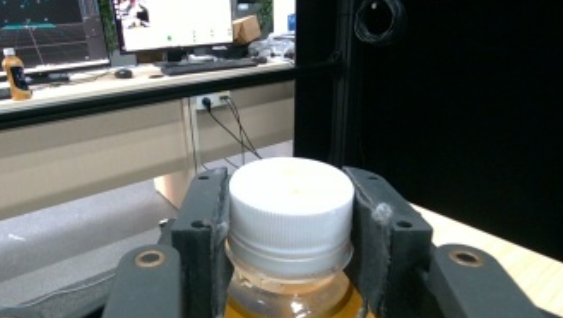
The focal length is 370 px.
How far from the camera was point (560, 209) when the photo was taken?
1098 mm

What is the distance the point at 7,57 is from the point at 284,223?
4.713 ft

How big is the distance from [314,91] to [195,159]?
2.017 ft

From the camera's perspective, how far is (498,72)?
113.3cm

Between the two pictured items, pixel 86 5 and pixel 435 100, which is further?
pixel 86 5

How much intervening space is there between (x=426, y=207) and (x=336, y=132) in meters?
0.443

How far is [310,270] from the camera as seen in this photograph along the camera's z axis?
0.075 m

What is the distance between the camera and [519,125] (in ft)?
3.691

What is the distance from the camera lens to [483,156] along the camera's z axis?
121.6cm

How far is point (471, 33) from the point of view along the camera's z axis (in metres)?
1.161

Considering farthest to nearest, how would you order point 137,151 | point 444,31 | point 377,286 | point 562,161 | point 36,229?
point 36,229 > point 137,151 > point 444,31 > point 562,161 > point 377,286

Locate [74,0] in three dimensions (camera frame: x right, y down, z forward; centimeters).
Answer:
(-87.1, -66.6, 151.8)

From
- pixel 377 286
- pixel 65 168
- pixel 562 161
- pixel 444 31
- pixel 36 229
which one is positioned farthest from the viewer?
pixel 36 229

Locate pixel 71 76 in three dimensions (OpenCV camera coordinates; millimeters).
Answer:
(-932, -368, 1590)

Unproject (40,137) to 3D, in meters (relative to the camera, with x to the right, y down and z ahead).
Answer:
(-0.851, -0.076, 1.251)

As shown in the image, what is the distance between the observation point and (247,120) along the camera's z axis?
5.836 ft

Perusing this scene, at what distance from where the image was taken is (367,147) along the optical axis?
5.055 ft

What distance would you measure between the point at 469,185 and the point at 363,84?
52.0 centimetres

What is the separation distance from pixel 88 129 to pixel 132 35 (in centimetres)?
54.5

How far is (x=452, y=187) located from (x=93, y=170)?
132.6cm

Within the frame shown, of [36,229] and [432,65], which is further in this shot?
[36,229]

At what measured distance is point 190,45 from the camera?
1852 mm
